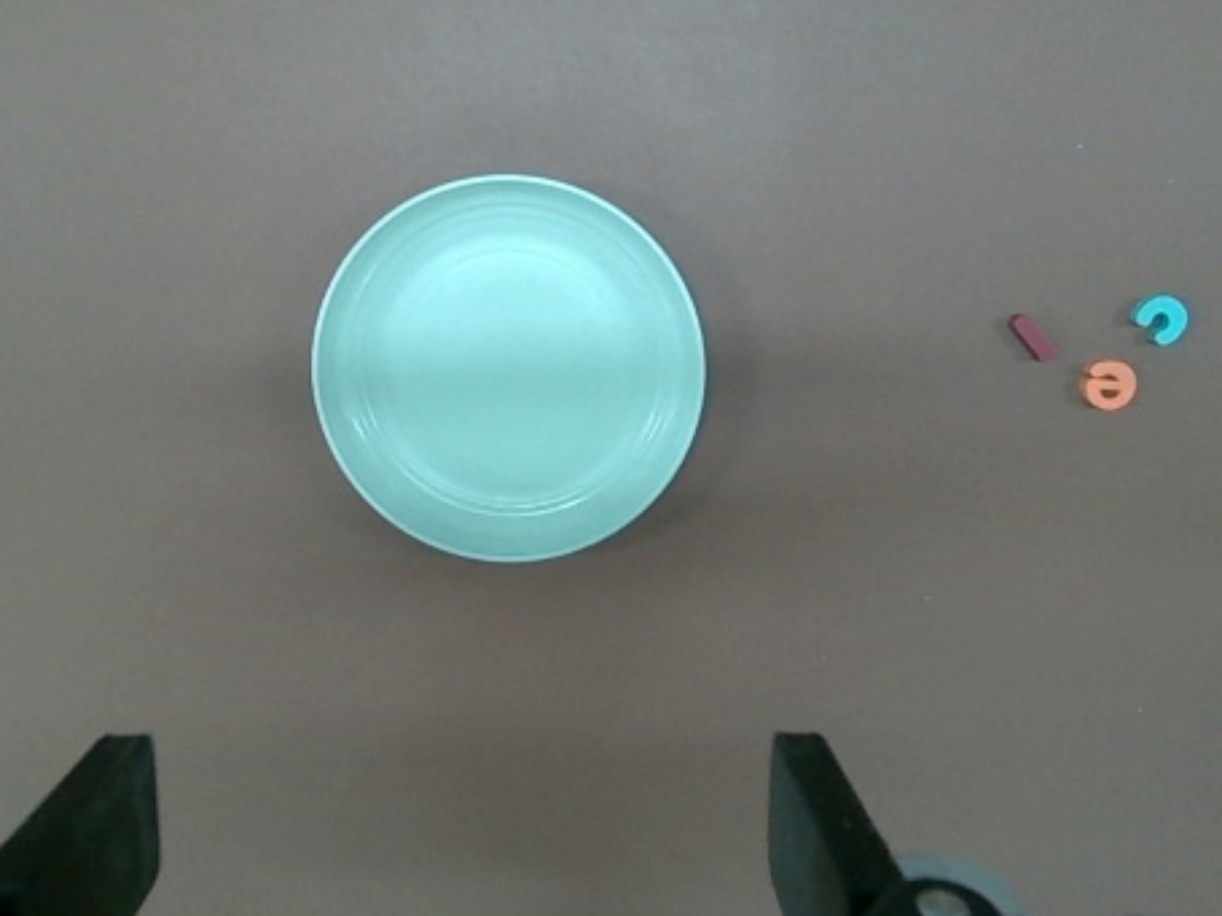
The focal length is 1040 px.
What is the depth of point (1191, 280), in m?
0.521
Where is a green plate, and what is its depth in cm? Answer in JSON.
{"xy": [508, 339], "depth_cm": 53.8}
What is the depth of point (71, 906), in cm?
12.2
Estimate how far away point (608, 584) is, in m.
0.562
